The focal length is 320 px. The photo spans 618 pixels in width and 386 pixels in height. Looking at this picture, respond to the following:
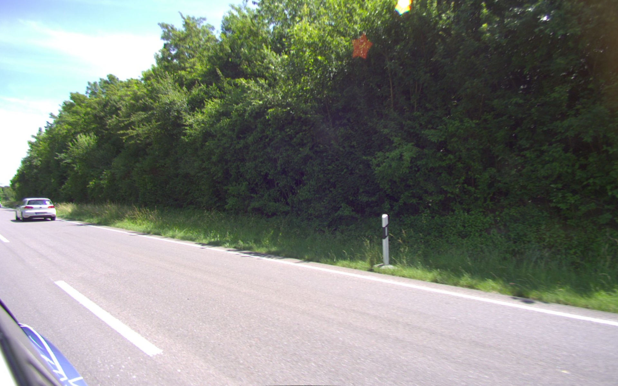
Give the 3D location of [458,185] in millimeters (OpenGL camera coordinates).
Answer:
(4681, 180, -9761)

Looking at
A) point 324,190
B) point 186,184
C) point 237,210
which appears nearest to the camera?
point 324,190

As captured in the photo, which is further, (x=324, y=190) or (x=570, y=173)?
(x=324, y=190)

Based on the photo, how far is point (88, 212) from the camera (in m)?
23.3

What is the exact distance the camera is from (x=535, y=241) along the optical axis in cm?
738

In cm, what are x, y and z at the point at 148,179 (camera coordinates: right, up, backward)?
(-1208, 95, -2495)

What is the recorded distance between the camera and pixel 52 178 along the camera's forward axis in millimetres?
53070

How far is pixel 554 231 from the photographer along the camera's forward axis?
306 inches

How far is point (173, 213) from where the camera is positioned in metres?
20.4

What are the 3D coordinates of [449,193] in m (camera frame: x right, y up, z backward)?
(4.76, -0.03, -10.54)

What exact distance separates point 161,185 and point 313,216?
49.6 ft

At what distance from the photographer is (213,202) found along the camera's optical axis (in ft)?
59.6

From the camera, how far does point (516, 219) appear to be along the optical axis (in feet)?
28.8

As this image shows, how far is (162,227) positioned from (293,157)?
289 inches

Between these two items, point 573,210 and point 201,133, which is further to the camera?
point 201,133

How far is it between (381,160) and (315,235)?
370cm

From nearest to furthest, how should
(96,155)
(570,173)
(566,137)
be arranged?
1. (570,173)
2. (566,137)
3. (96,155)

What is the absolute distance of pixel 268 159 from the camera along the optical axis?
15.1 m

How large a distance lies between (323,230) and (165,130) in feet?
46.9

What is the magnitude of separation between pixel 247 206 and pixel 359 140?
24.3 ft

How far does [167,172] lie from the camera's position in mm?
21670

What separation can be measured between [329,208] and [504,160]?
620cm

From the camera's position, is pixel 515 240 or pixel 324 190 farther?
pixel 324 190
